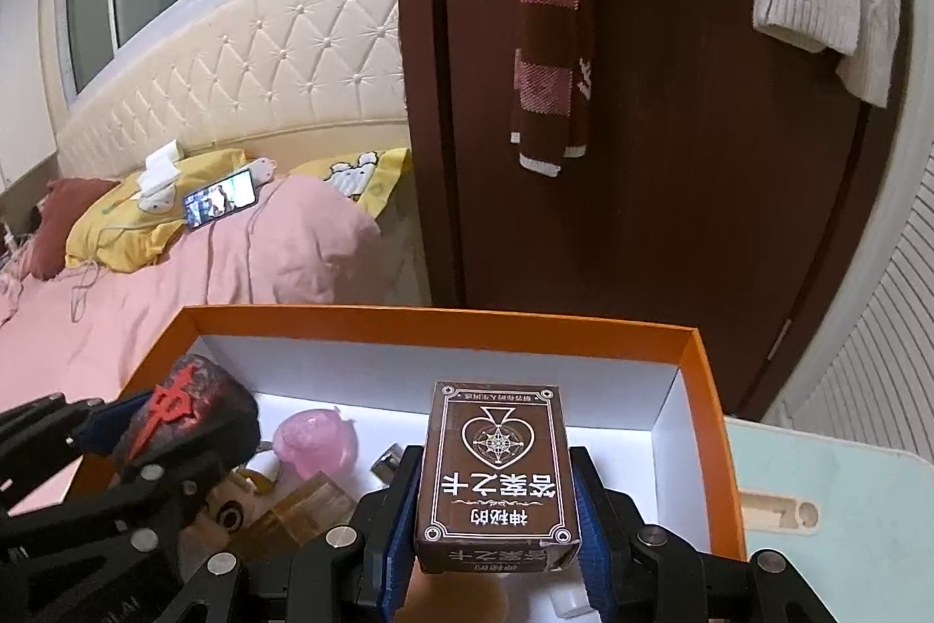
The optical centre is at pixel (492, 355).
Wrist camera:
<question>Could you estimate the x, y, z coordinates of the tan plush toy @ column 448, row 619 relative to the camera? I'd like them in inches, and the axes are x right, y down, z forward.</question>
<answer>-0.5, 3.2, 4.2</answer>
